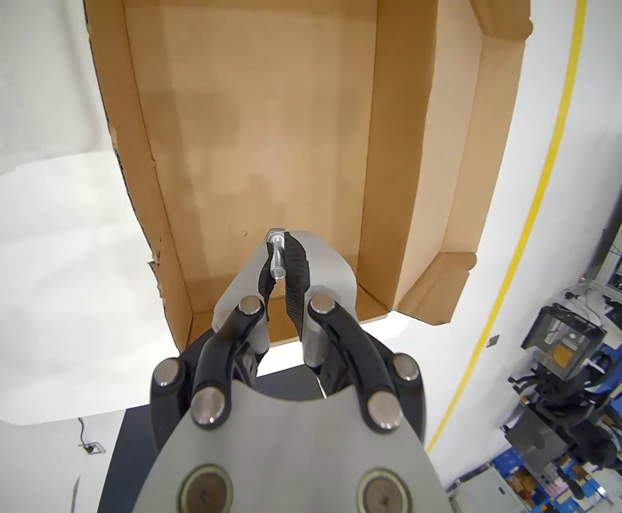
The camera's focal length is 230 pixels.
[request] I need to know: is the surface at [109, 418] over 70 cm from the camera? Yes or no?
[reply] Yes.
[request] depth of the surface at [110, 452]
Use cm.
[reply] That's 129.0 cm.
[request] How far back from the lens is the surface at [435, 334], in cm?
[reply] It's roughly 164.3 cm from the lens.
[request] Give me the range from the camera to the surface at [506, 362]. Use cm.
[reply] Roughly 215.2 cm from the viewpoint.
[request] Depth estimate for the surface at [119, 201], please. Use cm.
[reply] Looks like 20.2 cm.
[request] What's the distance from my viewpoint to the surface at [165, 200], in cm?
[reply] Roughly 20.7 cm from the viewpoint.
